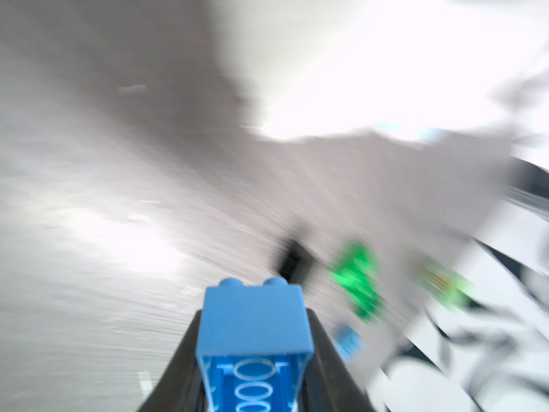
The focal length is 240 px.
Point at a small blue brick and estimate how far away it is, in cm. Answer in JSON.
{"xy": [255, 346], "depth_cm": 6.3}
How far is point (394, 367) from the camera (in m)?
0.677
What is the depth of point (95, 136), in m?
0.116
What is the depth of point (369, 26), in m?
0.064
